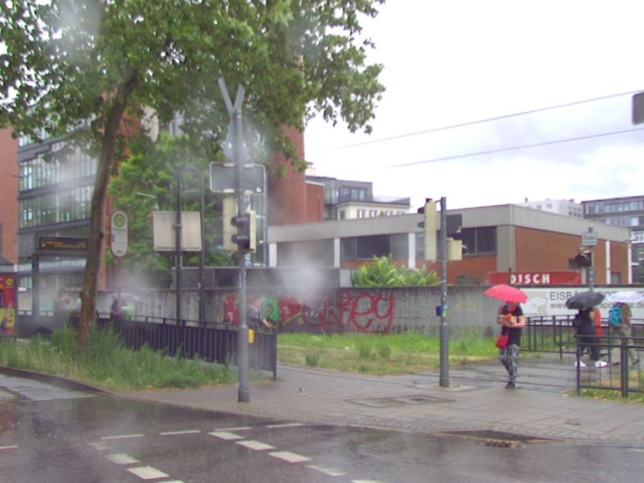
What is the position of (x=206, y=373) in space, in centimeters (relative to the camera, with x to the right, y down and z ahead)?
(-221, 244, 1346)

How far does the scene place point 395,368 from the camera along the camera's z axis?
55.7 ft

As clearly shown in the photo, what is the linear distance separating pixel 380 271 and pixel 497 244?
8551 millimetres

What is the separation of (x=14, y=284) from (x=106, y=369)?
324 inches

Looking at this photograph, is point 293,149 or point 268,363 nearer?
point 293,149

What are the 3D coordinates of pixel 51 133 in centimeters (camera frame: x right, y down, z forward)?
(-677, -261, 1765)

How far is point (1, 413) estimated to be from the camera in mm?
20102

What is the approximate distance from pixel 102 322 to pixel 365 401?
29.6 feet

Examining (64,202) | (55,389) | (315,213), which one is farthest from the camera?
(315,213)

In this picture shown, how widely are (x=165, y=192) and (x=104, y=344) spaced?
32187mm

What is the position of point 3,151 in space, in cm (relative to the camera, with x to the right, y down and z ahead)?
(-2905, -801, 6386)

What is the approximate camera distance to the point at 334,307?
1047 inches

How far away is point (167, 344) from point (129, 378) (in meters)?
3.16

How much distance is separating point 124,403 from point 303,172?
5.33 metres

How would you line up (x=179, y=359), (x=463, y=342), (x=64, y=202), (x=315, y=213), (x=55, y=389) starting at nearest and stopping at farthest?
(x=55, y=389) < (x=179, y=359) < (x=463, y=342) < (x=64, y=202) < (x=315, y=213)

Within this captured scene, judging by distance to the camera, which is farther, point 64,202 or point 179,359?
point 64,202

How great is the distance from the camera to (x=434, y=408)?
10.9 metres

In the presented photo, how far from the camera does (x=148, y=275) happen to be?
45574mm

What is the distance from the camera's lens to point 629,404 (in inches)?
449

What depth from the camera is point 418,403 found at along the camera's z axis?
11.2 meters

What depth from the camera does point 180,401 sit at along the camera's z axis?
11189mm

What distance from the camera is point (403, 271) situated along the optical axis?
93.6ft

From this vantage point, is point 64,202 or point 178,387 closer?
point 178,387
